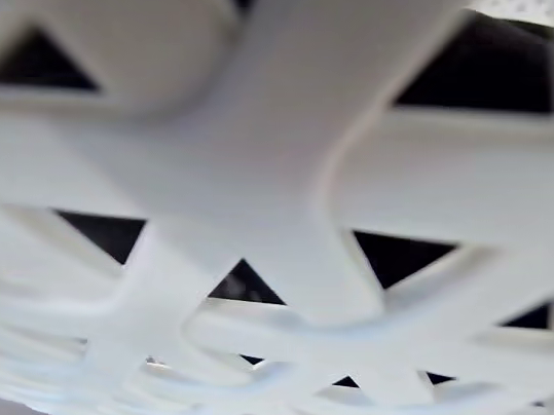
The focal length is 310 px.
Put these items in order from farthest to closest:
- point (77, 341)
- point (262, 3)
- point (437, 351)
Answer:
point (77, 341)
point (437, 351)
point (262, 3)

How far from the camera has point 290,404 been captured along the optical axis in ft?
0.275

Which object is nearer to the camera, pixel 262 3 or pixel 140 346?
pixel 262 3

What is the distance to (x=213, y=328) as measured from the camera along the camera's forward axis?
0.061 m

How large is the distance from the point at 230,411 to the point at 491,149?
96 mm

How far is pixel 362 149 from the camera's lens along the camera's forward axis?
0.035m

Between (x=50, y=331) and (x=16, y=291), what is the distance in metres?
0.012

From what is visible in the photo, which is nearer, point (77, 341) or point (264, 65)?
point (264, 65)

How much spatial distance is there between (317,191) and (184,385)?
7.3cm

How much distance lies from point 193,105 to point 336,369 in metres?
0.059

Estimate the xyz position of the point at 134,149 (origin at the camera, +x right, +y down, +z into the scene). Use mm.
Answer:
(-17, -7, 37)

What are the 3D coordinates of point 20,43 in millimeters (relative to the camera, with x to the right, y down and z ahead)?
(-29, -18, 34)

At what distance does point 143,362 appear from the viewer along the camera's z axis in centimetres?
7.6

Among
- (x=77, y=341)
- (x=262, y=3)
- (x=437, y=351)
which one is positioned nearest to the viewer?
(x=262, y=3)

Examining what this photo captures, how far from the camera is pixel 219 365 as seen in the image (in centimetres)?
7.5

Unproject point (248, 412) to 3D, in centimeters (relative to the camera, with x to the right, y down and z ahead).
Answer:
(-0.9, 6.0, 9.2)

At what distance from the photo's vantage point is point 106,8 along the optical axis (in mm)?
31

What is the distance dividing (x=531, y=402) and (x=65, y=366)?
0.111m

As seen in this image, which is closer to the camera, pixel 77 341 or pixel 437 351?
pixel 437 351

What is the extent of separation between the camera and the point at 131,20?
0.031 metres

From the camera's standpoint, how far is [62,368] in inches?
3.29

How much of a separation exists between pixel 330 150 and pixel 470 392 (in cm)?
6.6

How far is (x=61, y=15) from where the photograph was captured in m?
0.031
